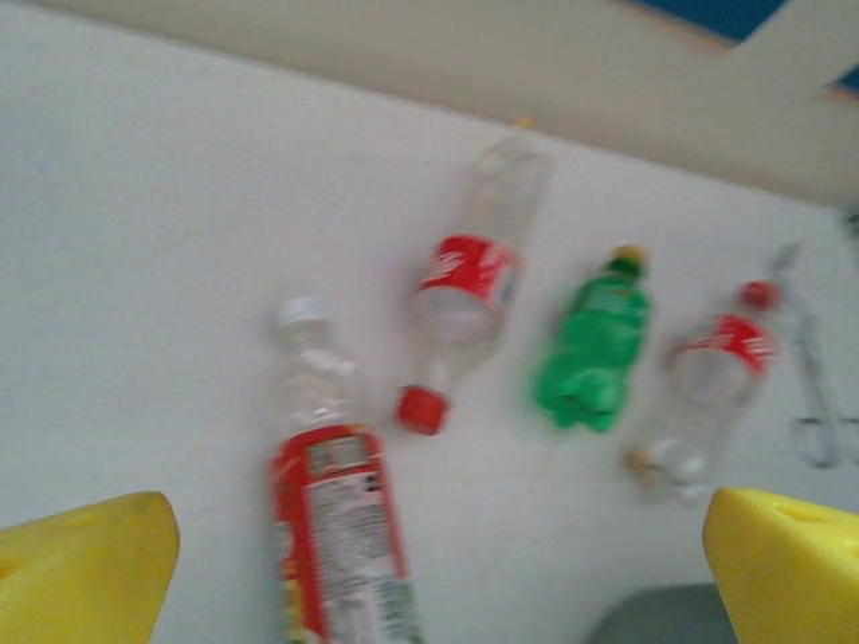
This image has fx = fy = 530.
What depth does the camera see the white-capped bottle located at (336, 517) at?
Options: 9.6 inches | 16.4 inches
9.6 inches
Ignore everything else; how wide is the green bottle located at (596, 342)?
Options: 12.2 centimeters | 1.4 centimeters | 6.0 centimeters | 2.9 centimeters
6.0 centimeters
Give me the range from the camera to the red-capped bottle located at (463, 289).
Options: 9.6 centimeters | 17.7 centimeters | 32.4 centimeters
32.4 centimeters
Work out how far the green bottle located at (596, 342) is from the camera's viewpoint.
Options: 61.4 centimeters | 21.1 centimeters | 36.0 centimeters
36.0 centimeters
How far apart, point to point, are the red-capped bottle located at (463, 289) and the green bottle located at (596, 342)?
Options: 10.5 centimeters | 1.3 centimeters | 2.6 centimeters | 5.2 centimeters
10.5 centimeters
